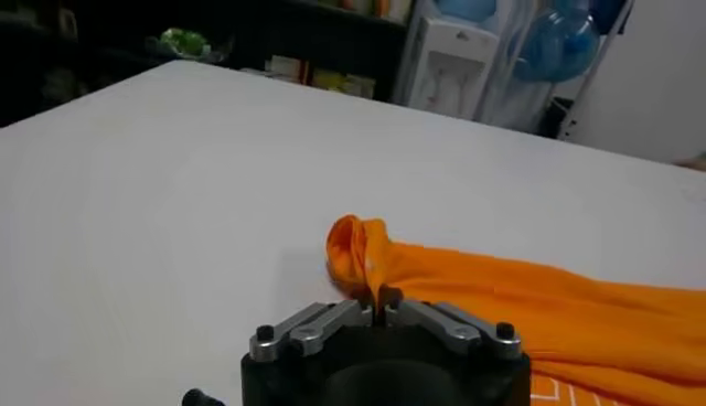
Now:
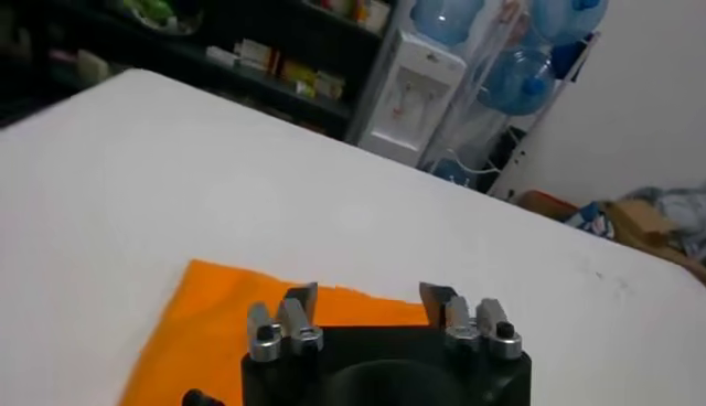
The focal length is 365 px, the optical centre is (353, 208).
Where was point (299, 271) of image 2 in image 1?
[366, 203]
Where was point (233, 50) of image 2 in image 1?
[264, 68]
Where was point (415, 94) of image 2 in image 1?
[449, 78]
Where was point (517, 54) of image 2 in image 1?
[553, 16]
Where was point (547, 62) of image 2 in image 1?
[589, 17]
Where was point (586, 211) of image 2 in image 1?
hidden
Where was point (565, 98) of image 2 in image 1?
[612, 56]
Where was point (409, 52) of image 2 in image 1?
[438, 34]
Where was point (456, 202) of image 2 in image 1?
[519, 146]
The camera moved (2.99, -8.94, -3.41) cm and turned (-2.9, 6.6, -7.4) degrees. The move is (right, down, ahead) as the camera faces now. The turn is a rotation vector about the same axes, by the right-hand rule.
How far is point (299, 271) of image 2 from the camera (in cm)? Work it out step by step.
Same point in image 1: (366, 203)
Lens distortion: small
With the camera's turn undone = (366, 203) rotated by (2.9, -6.6, 7.4) degrees = (326, 183)
Disparity in y = 183 − 271 = -88 px
Pixels from centre = 183 − 208 = -25 px
Depth = (focal length × move down − pixels from centre × move ahead) ÷ disparity = (365 × (-8.94) − (-25) × (-3.41)) ÷ (-88) = (-3263.1 − 85.25) ÷ (-88) = -3348.35 ÷ (-88) = 38.0 cm
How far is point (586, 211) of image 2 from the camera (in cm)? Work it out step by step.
Same point in image 1: hidden, so can't triangulate
Depth ≈ 204.5 cm
